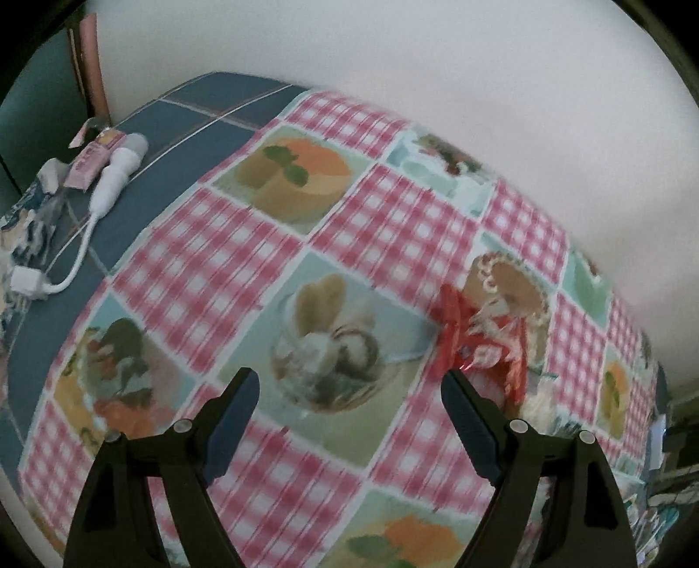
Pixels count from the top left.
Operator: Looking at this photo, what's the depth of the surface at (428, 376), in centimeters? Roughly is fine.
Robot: 18 cm.
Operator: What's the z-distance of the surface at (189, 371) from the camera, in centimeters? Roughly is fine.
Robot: 15 cm.
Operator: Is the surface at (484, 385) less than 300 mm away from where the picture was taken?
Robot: Yes.
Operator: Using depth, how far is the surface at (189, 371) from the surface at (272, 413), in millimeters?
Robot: 62 mm.
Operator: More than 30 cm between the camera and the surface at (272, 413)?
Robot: No.
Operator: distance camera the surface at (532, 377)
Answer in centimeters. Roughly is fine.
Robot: 17 cm.
